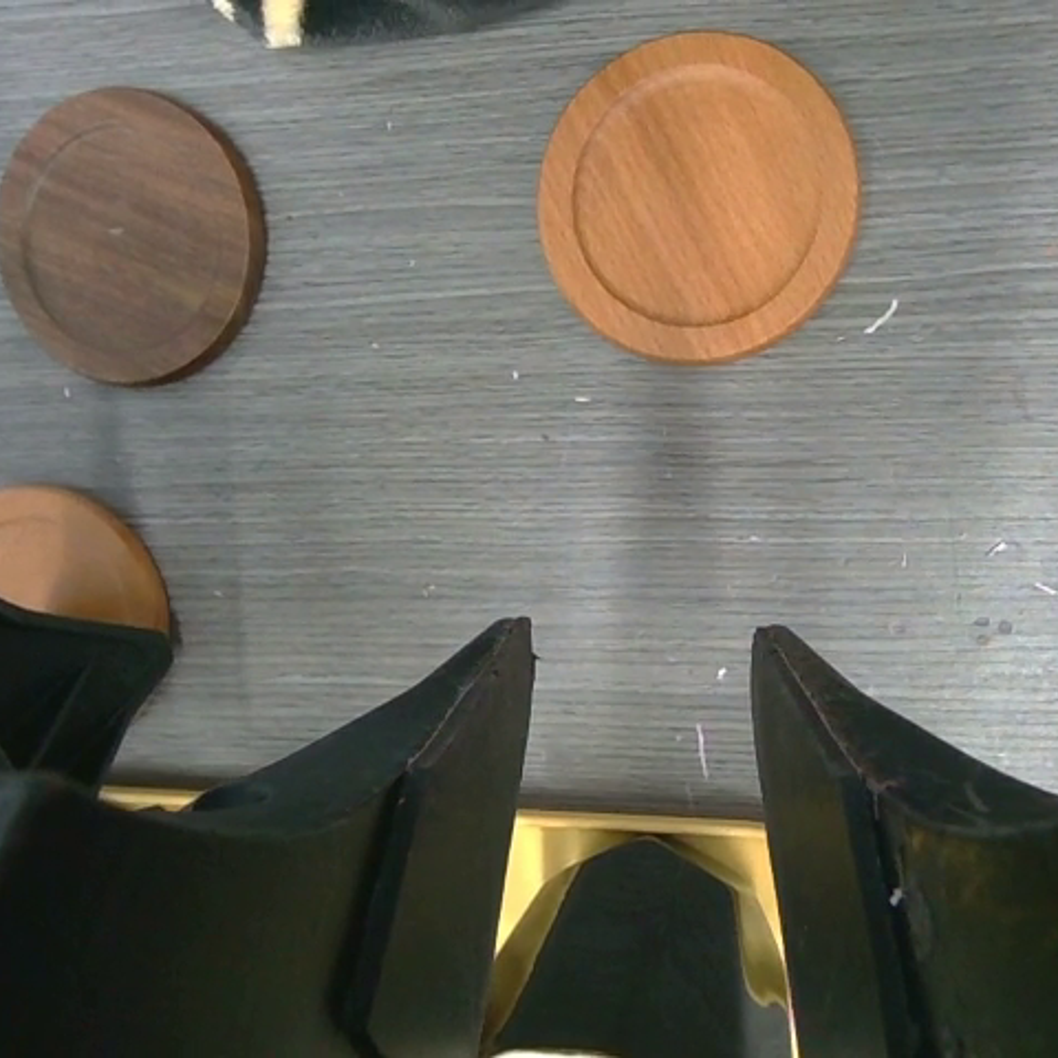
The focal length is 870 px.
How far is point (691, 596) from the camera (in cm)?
25.7
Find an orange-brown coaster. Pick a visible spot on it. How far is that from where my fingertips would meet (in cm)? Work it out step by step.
Where the fingertips would meet: pixel (638, 642), depth ≈ 14.9 cm
Orange-brown coaster: pixel (699, 170), depth ≈ 23.9 cm
Forward = object depth − fingertip depth = 23.9 − 14.9 = 9.0 cm
Right of the fingertips ≈ 1.6 cm
Down from the fingertips ≈ -12.0 cm
Total distance = √(forward² + right² + down²) = √(9.0² + 1.6² + (-12.0)²) = 15.1 cm
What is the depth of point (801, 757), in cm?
9.9
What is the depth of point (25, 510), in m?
0.280
